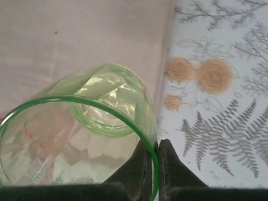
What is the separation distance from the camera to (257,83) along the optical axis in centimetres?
28.4

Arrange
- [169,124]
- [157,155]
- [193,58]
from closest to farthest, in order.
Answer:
[157,155] → [193,58] → [169,124]

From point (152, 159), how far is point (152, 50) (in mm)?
198

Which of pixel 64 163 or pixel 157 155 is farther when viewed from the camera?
pixel 64 163

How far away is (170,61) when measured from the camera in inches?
11.60

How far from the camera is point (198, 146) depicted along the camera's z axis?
12.34 inches

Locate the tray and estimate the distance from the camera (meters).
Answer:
(81, 19), 0.300 meters

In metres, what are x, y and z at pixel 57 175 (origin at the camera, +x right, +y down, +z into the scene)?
(-0.047, 0.047, 0.165)

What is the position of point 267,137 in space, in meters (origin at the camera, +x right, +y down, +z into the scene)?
(0.161, 0.044, 0.295)

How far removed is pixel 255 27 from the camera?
271mm

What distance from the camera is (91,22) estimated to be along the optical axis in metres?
0.298

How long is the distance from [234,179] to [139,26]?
0.724 ft

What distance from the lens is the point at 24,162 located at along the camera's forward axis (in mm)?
158

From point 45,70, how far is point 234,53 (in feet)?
0.725

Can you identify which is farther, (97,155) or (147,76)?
(147,76)

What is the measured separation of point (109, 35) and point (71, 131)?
0.151 metres

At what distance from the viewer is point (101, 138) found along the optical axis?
0.606 ft

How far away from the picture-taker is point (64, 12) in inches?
11.86
